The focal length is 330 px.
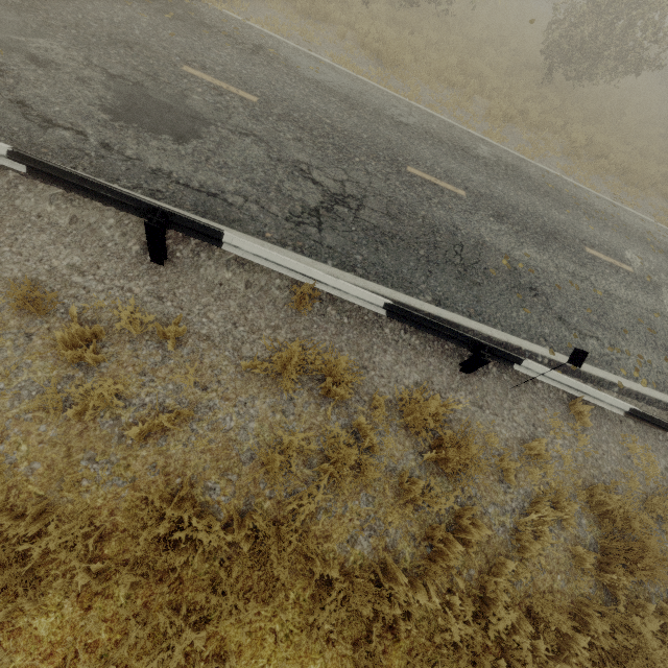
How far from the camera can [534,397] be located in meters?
5.78

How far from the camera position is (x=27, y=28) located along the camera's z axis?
5789mm

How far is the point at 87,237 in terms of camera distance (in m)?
4.57

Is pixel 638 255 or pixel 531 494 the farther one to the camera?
pixel 638 255

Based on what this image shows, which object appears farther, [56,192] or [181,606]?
[56,192]

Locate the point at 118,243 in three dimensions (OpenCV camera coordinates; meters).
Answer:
(-3.01, -1.26, 4.67)

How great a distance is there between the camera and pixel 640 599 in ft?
14.9

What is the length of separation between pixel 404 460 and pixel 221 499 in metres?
2.33

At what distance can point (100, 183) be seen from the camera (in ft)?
13.3

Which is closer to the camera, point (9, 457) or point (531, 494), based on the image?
point (9, 457)

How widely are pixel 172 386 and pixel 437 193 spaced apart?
6.61 meters

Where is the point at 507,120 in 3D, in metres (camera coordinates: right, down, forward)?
(6.05, -7.43, 11.63)

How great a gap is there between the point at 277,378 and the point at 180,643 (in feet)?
8.96

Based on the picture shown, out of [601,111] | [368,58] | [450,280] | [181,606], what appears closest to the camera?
[181,606]

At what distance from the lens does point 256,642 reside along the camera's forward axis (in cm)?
329

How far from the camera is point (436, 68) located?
35.8 ft

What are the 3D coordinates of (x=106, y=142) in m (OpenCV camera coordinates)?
(-3.54, -2.99, 5.21)

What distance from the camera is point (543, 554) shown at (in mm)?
4477

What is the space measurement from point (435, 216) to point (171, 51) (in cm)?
636

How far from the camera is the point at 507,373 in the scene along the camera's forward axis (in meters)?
5.82

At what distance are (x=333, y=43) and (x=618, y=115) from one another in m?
14.6

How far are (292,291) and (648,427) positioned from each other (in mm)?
7100

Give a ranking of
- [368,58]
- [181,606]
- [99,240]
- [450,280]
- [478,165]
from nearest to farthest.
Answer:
[181,606]
[99,240]
[450,280]
[478,165]
[368,58]
